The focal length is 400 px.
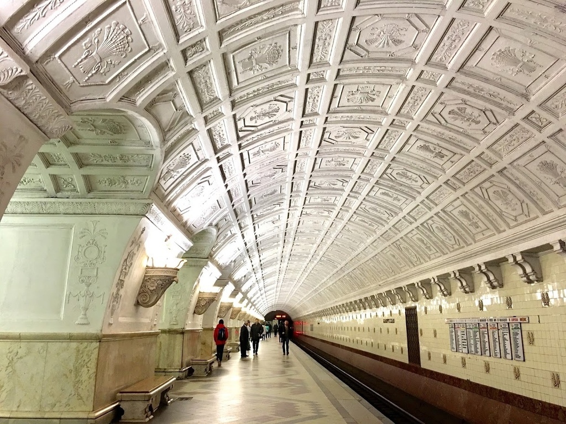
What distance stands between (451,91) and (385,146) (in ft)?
8.46

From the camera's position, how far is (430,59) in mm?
6242

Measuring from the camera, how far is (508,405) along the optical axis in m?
9.30

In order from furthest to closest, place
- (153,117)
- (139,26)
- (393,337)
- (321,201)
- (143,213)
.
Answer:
(393,337)
(321,201)
(143,213)
(153,117)
(139,26)

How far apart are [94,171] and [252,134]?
2.96m

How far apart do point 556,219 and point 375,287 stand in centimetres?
1218

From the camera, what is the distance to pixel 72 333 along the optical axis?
6.28 meters

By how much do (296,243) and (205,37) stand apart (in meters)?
15.2

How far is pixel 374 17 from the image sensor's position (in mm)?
5449

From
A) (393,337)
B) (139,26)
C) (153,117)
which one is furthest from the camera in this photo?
(393,337)

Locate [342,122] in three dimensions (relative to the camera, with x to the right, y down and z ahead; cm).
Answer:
(123, -183, 830)

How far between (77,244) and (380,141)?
6429 millimetres

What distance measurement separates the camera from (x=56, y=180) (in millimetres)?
6625

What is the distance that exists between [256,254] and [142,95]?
1465 cm

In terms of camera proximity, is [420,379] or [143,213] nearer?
[143,213]

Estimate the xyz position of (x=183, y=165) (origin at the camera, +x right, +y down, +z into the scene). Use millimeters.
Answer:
(-1833, -863, 7465)

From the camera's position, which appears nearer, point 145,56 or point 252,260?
point 145,56

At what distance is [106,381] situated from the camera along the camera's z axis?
258 inches

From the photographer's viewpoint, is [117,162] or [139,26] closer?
[139,26]

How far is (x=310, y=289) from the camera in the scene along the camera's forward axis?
34.4 metres

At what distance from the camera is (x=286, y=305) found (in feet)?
196

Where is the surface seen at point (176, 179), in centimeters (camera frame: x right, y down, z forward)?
(-201, -61, 760)

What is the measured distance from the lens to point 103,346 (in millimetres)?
6426
